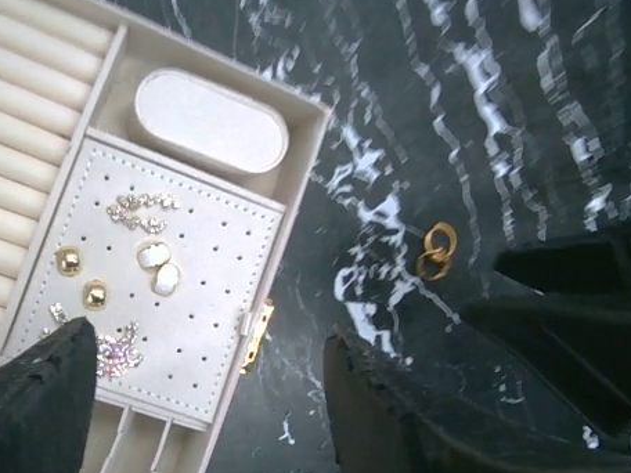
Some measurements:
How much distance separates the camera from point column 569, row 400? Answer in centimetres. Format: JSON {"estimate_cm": 27.5}
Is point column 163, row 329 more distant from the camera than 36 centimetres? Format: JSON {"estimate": false}
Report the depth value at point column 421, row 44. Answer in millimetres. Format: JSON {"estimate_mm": 405}
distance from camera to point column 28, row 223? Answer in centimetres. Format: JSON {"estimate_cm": 24.8}
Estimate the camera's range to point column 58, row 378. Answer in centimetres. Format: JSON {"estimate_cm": 10.8}
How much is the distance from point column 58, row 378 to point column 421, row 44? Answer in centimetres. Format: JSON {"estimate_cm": 35.2}
